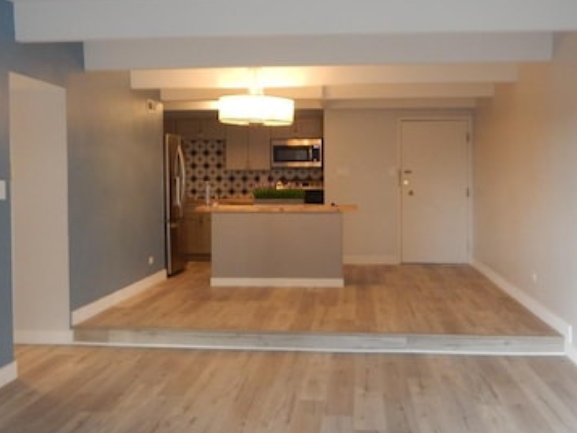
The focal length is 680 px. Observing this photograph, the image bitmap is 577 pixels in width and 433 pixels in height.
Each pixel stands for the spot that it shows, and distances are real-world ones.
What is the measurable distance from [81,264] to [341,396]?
2635 mm

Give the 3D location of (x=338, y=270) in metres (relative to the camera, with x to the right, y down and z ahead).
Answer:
(0.56, 0.60, 7.65)

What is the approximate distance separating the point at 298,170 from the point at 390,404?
6.32 m

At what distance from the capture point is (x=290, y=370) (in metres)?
4.80

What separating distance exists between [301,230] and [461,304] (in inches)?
79.4

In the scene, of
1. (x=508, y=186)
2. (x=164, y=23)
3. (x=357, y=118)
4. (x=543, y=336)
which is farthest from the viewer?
(x=357, y=118)

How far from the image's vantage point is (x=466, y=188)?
9324mm

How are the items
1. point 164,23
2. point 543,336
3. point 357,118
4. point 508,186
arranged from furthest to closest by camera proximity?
point 357,118
point 508,186
point 543,336
point 164,23

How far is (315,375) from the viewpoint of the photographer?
469 centimetres

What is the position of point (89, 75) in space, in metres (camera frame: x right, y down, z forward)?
(-1.72, -1.22, 5.88)

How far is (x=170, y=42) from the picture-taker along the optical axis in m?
5.41

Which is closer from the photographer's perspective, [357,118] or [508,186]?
[508,186]

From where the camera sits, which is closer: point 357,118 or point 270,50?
point 270,50

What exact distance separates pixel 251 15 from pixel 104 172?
259 cm

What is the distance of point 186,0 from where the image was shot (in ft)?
14.0

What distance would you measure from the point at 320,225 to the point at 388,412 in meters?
3.84

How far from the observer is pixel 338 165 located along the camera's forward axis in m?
9.34

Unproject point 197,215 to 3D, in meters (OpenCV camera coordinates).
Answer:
(-1.28, -0.01, 9.65)

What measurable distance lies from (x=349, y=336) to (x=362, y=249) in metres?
4.18

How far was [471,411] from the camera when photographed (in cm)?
397

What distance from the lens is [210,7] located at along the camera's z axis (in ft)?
14.0

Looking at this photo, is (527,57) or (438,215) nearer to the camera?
(527,57)

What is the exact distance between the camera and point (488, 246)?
27.1 feet
